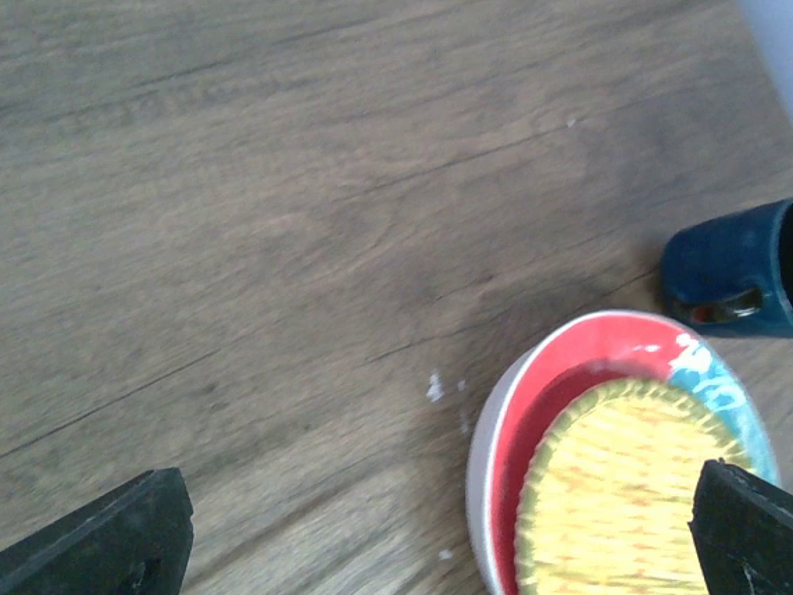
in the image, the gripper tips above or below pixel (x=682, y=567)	Above
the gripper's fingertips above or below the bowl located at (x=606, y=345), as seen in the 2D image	Below
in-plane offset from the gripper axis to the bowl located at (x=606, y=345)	10 centimeters right, 9 centimeters down
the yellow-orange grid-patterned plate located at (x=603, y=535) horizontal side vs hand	Right
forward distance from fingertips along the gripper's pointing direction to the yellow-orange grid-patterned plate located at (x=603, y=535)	14 centimeters
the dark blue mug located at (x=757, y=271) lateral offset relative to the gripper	19 centimeters right
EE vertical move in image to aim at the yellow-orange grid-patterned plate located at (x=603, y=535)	Down
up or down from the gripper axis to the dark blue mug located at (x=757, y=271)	Down
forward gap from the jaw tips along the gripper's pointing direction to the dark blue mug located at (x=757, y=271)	23 centimeters
